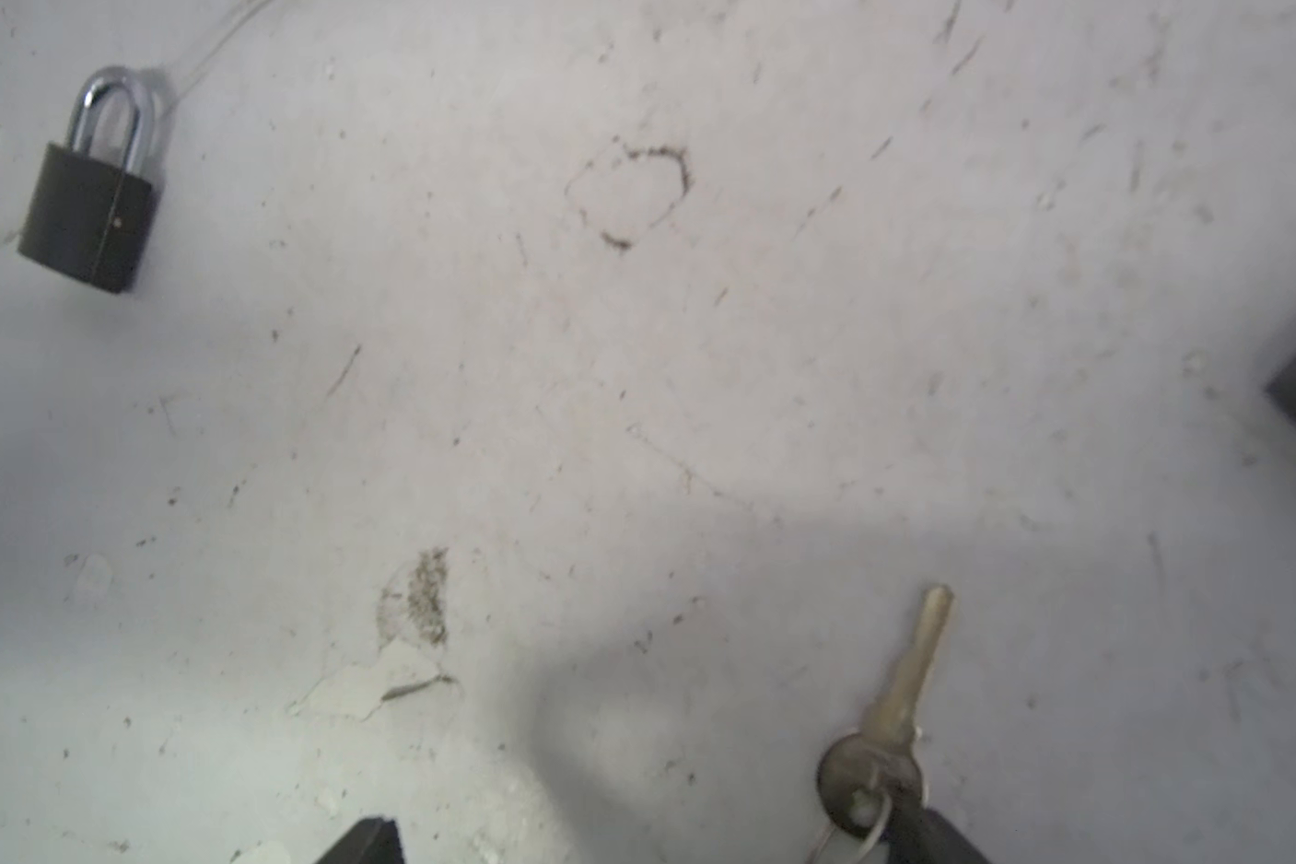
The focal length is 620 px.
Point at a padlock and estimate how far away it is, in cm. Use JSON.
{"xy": [90, 215], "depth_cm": 15.1}
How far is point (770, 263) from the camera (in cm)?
10.9
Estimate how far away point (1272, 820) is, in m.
0.08
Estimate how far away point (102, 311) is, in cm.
16.3
